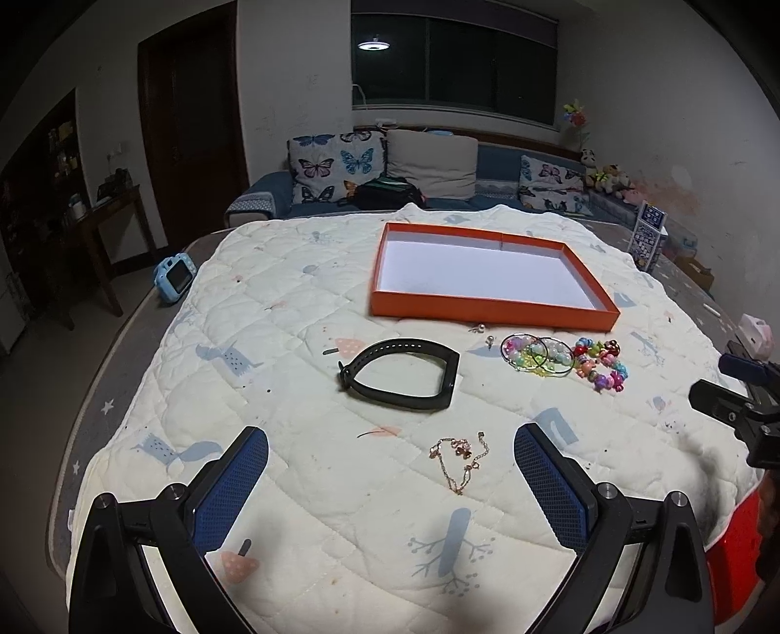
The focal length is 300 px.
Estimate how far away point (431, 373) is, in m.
0.258
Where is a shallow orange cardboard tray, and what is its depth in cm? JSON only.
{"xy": [432, 271], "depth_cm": 38.1}
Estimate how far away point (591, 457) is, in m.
0.186
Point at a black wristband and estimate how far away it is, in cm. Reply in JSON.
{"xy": [391, 346], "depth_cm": 26.9}
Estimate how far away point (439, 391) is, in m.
0.243
